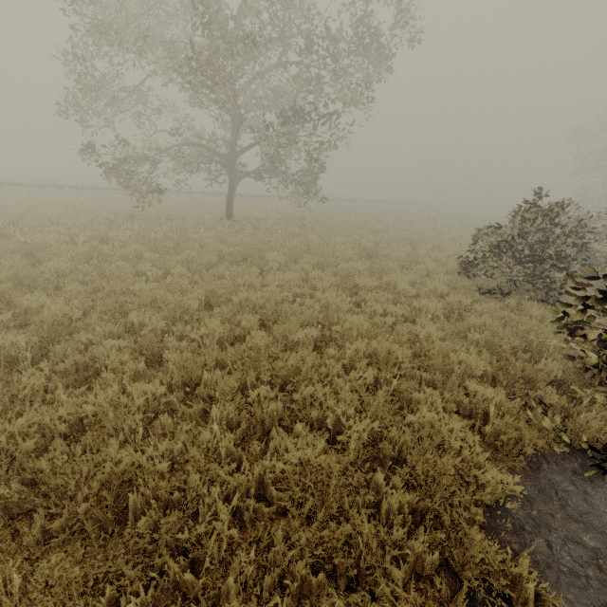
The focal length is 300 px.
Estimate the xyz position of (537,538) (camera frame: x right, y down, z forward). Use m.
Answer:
(2.26, 2.27, 2.94)

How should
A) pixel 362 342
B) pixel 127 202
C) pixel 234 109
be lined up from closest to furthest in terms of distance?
pixel 362 342 < pixel 234 109 < pixel 127 202

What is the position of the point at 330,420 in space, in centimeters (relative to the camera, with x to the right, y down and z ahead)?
(33, 145, 376)

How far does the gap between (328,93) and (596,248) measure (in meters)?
12.8

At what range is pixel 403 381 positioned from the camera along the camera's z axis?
4.49m

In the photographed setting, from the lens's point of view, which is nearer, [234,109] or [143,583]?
[143,583]

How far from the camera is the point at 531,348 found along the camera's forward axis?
5793 mm

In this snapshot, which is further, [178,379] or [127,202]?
[127,202]

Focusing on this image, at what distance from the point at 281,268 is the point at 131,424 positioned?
272 inches

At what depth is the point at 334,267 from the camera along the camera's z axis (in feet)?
33.1

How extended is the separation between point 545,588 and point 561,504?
108 cm

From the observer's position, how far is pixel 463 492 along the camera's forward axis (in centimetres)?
272

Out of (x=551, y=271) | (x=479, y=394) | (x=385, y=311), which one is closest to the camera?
(x=479, y=394)

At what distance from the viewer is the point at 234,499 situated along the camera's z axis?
2.42 metres

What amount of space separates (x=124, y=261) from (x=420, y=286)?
8.53m

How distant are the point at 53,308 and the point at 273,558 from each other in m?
5.10

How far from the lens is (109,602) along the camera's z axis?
2070mm

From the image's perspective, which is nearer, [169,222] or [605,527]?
[605,527]

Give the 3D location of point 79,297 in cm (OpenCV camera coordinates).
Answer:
(-452, -12, 612)

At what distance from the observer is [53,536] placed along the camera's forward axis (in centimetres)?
258

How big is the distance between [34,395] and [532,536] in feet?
19.1

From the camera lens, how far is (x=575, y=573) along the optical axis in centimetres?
270

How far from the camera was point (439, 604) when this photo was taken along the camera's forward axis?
2373mm
